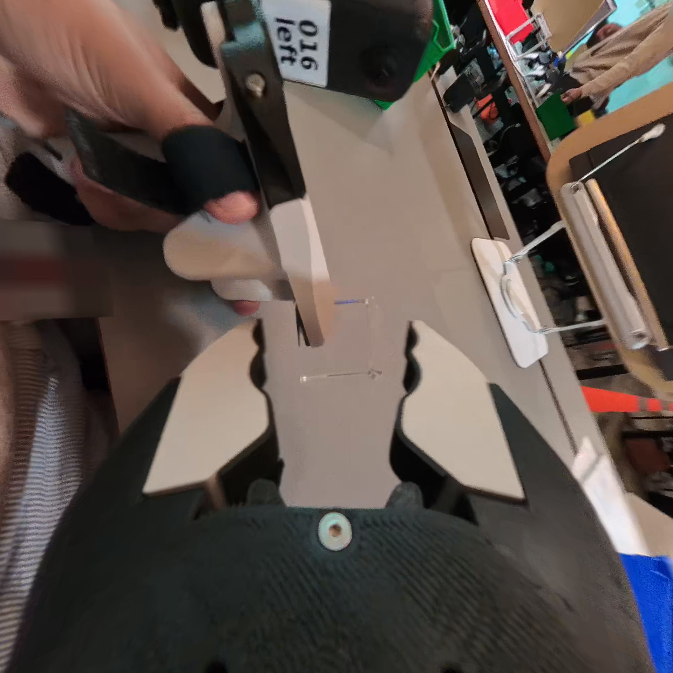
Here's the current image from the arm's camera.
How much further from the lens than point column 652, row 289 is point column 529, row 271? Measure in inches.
11.2 inches
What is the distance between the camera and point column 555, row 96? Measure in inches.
56.6 inches
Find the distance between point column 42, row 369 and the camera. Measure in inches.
5.8 inches
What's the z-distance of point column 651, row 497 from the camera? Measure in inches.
128.6 inches
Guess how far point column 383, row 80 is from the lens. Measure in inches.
6.0 inches
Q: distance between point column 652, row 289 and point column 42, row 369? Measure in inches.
21.5 inches
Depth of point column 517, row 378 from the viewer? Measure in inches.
16.7 inches
